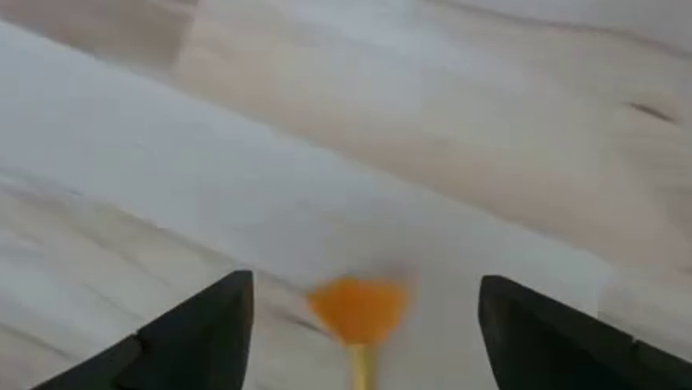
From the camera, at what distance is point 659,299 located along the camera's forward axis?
0.511 feet

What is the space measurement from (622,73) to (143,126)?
5.73 inches

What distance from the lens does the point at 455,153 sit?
15.6 centimetres

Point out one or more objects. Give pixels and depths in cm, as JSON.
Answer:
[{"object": "orange-tipped paintbrush", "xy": [359, 334], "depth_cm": 16.3}]

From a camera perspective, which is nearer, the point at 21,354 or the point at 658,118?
the point at 658,118

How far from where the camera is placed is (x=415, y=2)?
0.153m

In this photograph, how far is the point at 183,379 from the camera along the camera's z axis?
6.6cm

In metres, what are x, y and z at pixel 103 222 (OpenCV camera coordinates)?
(-0.081, 0.009, 0.166)

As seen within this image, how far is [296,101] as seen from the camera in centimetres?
15.8

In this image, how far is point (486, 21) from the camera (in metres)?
0.153

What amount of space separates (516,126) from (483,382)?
8.0 centimetres

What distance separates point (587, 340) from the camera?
2.96 inches

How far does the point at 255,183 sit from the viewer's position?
161 millimetres

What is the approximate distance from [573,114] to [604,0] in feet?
0.107

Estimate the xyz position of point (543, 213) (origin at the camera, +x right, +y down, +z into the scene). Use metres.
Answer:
(0.059, 0.006, 0.156)

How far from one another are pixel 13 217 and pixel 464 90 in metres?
0.154
